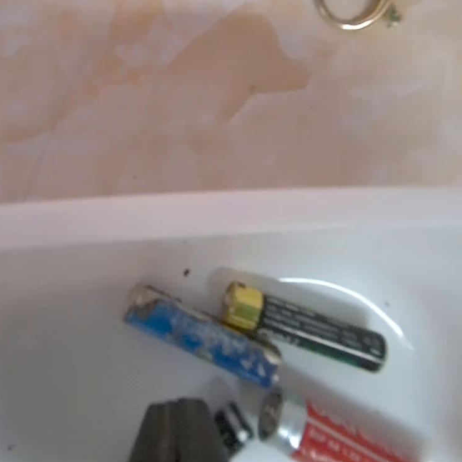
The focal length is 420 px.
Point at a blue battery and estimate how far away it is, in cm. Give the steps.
Location: (161, 316)
Endpoints: (130, 301), (277, 371)
Size in pixels = √((277 - 130)² + (371 - 301)²) = 163 px
True size ≈ 4.2 cm
Distance = focal length × true size / size in pixels = 420 × 4.2 / 163 = 10.8 cm
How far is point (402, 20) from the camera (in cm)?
13.4
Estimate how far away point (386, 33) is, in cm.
13.3
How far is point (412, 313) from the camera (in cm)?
11.9
